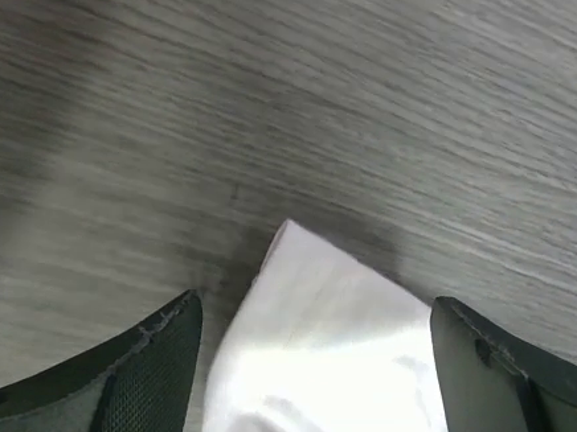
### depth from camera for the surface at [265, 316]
162 mm

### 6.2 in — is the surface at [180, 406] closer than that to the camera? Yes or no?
Yes

